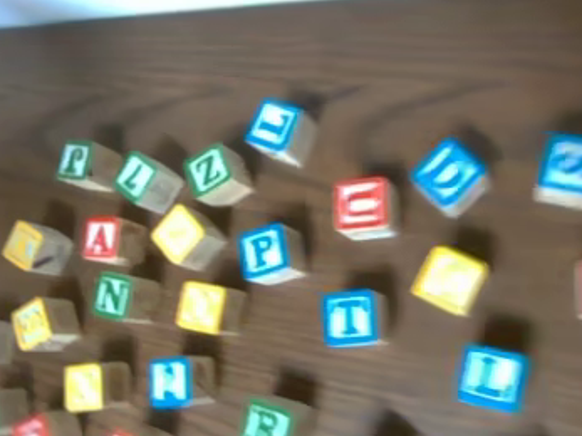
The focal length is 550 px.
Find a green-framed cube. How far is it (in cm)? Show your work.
Position in the image: (218, 175)
Edges: (204, 149), (231, 203)
Apparent span = √((231 − 204)² + (203 − 149)²) = 60 px
Physical span ≈ 4.0 cm
Distance = focal length × physical span / apparent span = 550 × 4.0 / 60 = 36.7 cm
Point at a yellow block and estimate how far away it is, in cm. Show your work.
Position in the image: (453, 274)
Edges: (436, 306), (463, 253)
Apparent span = √((463 − 436)² + (306 − 253)²) = 59 px
Physical span ≈ 3.2 cm
Distance = focal length × physical span / apparent span = 550 × 3.2 / 59 = 29.8 cm
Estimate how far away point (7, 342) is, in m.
0.43
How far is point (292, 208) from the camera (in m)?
0.37
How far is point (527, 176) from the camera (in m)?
0.32
